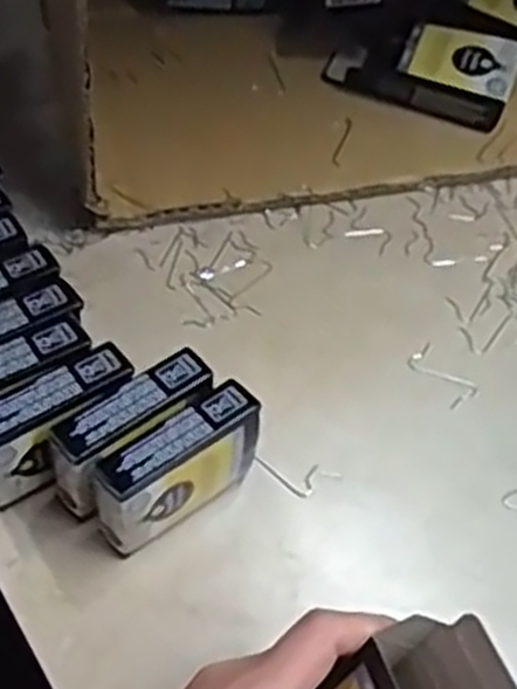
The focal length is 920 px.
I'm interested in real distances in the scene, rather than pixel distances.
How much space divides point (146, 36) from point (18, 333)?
258 millimetres

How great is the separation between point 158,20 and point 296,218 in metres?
0.16

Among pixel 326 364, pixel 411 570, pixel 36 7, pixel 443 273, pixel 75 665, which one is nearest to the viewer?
pixel 75 665

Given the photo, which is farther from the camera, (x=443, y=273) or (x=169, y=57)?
(x=169, y=57)

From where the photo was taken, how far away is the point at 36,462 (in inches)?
15.20

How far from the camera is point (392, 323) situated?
0.48 meters

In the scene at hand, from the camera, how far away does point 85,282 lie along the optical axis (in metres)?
0.47

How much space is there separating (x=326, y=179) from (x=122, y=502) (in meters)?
0.25

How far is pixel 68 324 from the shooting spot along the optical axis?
15.42 inches

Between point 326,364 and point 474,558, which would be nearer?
point 474,558

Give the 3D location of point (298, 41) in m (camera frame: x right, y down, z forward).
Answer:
(0.021, -0.175, 0.580)

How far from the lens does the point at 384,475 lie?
1.432 feet

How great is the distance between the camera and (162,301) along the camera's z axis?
0.47 metres

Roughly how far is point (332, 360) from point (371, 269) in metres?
0.07

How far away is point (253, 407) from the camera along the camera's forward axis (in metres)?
0.38

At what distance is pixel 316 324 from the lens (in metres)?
0.48

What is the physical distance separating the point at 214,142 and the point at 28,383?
8.62 inches

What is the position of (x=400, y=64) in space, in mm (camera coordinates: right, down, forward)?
(75, -151, 549)

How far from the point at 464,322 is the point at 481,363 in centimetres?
2.4

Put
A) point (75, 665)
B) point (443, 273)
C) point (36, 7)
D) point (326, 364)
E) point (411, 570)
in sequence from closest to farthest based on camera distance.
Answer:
point (75, 665) → point (411, 570) → point (326, 364) → point (443, 273) → point (36, 7)

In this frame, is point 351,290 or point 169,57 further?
point 169,57

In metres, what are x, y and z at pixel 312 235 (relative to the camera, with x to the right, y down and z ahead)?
(0.027, -0.056, 0.513)

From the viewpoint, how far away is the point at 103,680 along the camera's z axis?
14.18 inches
